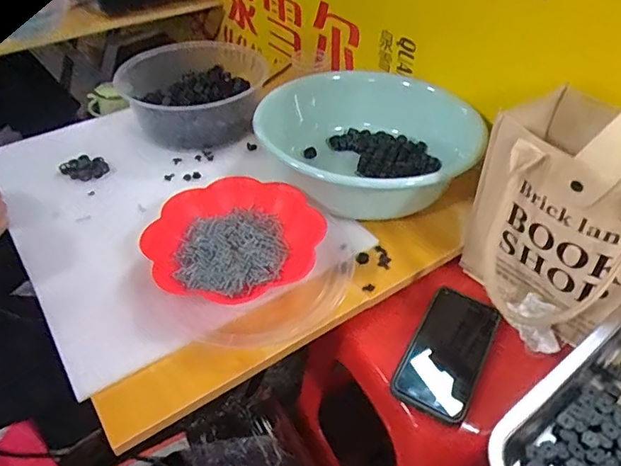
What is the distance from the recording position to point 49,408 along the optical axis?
62.8cm

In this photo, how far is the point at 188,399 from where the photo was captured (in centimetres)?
48.8

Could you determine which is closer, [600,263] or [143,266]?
[600,263]

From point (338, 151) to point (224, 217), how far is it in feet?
0.75

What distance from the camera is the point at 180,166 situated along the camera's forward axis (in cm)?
75.5

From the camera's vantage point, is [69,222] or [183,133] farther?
[183,133]

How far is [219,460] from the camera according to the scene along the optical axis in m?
0.72

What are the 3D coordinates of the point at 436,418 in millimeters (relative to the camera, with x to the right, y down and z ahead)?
(126, 187, 513)

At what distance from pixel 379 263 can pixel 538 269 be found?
0.579ft

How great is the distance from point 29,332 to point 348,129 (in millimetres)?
512

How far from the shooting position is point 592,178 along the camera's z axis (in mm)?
447

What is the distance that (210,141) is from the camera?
782mm

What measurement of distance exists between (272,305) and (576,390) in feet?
0.99

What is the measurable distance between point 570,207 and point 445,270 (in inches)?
7.78

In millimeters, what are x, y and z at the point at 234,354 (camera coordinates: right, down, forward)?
(-75, 119, 501)

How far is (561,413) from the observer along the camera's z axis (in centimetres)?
41.2

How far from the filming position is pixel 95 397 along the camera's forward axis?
0.49 metres

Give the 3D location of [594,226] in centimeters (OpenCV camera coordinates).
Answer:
(26.4, -0.6, 47.6)

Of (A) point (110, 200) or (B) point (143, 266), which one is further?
(A) point (110, 200)

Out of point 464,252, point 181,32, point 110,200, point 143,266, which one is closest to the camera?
point 143,266

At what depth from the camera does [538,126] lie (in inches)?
23.50

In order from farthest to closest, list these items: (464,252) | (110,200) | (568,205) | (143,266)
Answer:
1. (110,200)
2. (464,252)
3. (143,266)
4. (568,205)

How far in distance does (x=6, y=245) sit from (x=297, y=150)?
38.5 cm
